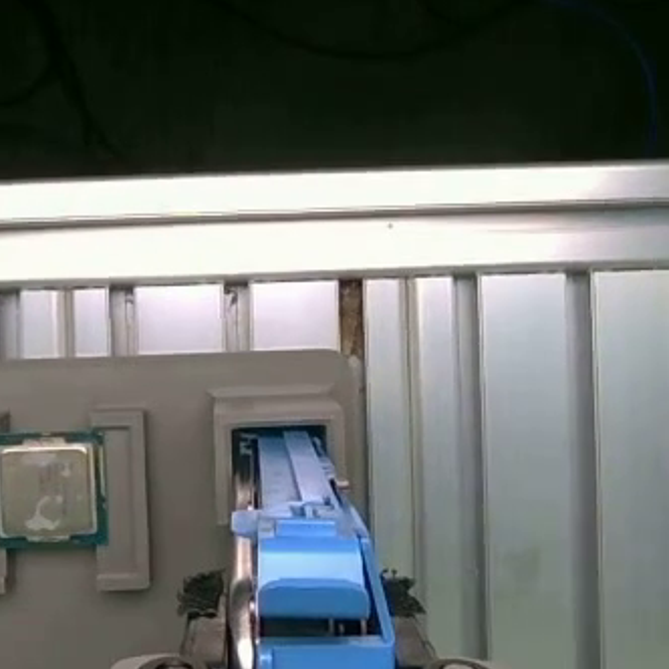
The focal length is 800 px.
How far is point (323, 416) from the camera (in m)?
0.244
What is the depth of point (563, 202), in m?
0.277
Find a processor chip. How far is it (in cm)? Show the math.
Location: (47, 476)
Edge pixels: (47, 435), (50, 545)
Span in the image = sqrt((50 - 47)**2 + (545 - 435)**2) = 110 px
Real span ~ 3.6 cm
Distance = focal length * real span / span in the image = 800 * 3.6 / 110 = 26.2 cm
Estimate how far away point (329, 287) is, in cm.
27.9
